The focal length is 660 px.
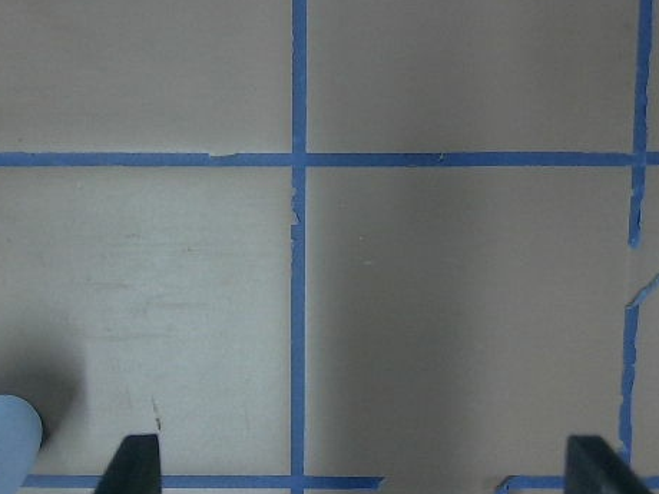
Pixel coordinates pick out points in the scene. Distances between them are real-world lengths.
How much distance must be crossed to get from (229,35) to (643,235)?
328 mm

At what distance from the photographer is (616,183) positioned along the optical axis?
1.571ft

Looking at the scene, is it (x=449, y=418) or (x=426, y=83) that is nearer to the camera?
(x=426, y=83)

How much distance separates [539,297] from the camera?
48.9cm

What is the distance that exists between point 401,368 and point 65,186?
10.91 inches

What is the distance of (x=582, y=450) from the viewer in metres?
0.14

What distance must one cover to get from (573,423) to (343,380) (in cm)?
17.3

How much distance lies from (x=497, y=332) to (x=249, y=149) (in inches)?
8.79

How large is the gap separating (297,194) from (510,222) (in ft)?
0.51

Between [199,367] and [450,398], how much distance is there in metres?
0.19

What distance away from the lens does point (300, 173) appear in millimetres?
472

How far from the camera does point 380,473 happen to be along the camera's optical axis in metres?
0.50

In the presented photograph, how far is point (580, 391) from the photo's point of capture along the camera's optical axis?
49.9 centimetres

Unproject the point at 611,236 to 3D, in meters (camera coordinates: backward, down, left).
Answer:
(-0.484, -0.007, -0.202)

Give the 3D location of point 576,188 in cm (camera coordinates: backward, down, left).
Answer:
(-47.9, -4.2, -17.6)

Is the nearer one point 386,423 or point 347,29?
point 347,29

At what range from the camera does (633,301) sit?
0.49 meters

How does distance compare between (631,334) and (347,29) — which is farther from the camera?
(631,334)

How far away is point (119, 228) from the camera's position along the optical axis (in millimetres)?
474

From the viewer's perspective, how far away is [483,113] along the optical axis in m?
0.47

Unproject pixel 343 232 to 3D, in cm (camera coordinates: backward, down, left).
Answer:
(-47.9, -1.0, -1.0)
